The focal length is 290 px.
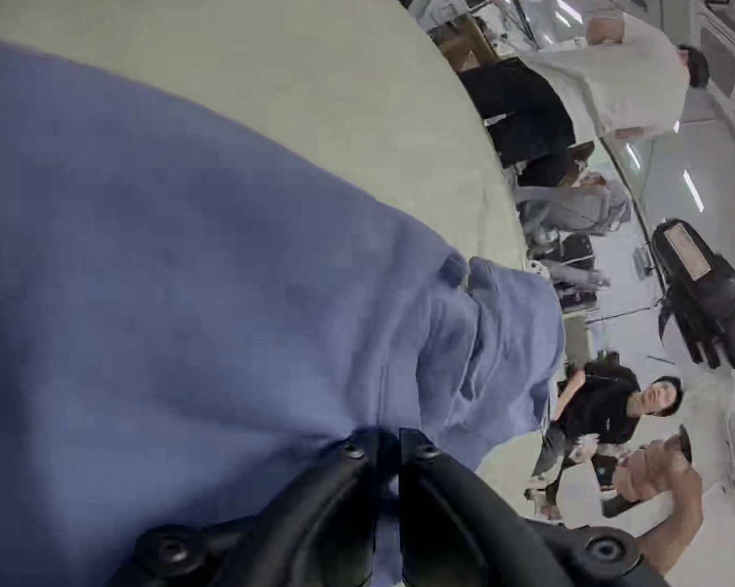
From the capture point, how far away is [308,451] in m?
0.09

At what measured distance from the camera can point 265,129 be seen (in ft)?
0.33

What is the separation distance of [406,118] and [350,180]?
0.451 feet

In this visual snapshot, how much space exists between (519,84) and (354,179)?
1.12m

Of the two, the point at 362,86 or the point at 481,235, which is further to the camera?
the point at 481,235

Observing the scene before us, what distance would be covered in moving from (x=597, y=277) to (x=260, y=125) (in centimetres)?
241.5

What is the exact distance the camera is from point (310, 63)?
5.28 inches

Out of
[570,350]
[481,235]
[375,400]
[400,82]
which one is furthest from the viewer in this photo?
[570,350]

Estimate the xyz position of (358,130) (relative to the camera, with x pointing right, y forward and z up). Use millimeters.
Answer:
(-6, 158, 97)

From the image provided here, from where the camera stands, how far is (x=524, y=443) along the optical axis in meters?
0.34

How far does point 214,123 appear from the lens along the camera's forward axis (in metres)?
0.08

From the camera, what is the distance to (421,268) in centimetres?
14.0

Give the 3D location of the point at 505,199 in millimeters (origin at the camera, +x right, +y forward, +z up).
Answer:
(331, 641, 232)

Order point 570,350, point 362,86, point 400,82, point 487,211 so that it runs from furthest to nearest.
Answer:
point 570,350
point 487,211
point 400,82
point 362,86

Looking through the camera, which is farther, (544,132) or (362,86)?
(544,132)

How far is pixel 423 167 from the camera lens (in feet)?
0.76

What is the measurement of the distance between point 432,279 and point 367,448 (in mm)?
87

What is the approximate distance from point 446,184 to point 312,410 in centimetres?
24.8

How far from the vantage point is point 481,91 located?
915mm

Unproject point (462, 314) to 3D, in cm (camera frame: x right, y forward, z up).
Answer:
(4.9, 14.7, -1.1)

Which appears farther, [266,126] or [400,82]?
[400,82]

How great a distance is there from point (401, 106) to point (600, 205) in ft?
4.53

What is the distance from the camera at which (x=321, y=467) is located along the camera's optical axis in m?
0.08
